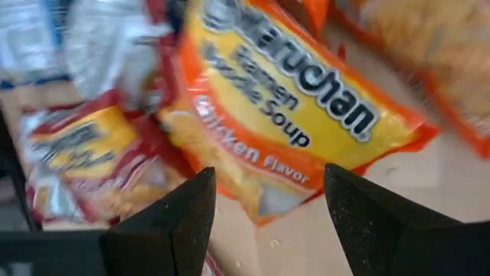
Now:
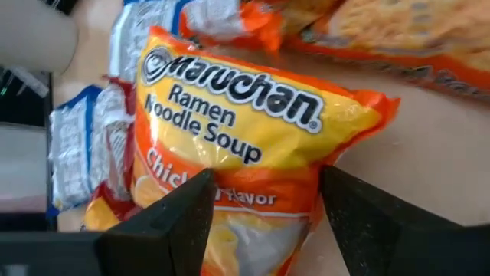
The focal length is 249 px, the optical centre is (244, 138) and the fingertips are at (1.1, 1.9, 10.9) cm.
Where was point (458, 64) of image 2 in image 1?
[432, 84]
